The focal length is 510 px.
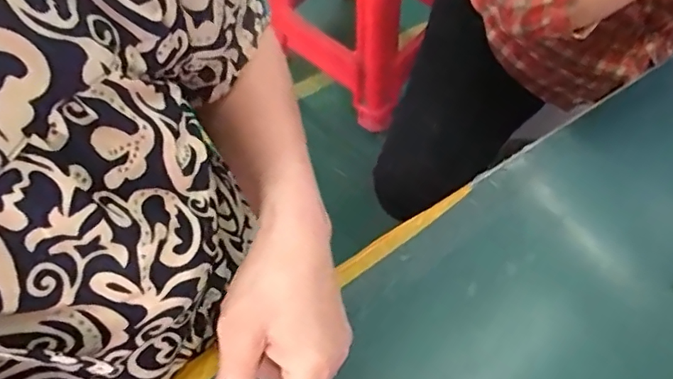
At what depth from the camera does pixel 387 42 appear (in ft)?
3.656

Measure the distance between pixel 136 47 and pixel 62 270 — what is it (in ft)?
0.342

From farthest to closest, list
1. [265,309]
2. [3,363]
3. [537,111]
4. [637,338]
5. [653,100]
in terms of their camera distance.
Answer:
[537,111]
[653,100]
[637,338]
[265,309]
[3,363]

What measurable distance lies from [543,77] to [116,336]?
0.683m

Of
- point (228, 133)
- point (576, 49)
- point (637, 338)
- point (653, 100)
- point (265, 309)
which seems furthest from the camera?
point (576, 49)

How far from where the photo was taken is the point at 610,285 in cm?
43.6

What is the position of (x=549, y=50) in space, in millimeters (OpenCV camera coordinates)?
(312, -204, 711)

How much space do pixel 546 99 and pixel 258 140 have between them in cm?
60.3

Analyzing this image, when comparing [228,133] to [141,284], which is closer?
[141,284]

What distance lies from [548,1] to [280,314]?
387mm

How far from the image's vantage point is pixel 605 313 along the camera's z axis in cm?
42.5

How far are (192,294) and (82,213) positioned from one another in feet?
0.311

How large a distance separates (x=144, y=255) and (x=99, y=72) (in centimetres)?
9.2

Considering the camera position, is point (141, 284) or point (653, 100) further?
point (653, 100)

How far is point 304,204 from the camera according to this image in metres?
0.331

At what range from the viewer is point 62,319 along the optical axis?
0.866ft

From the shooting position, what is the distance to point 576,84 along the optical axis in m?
0.753

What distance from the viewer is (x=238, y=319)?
30.5 cm

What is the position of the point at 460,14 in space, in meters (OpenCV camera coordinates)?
(0.218, -0.303, 0.872)

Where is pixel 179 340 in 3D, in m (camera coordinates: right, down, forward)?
(-0.099, 0.099, 0.348)

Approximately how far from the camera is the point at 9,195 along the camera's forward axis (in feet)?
0.703

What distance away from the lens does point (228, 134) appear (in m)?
0.360

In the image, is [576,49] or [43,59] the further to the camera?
[576,49]
